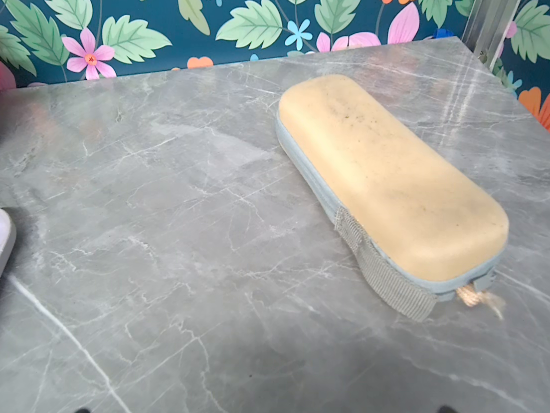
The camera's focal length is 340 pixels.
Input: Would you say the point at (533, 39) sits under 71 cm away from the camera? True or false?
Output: True.
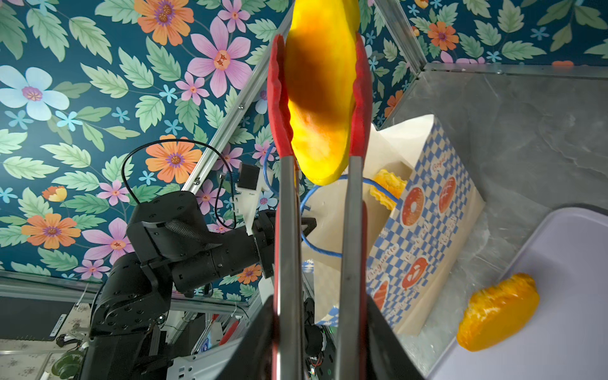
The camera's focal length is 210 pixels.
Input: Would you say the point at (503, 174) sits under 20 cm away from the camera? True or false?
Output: False.
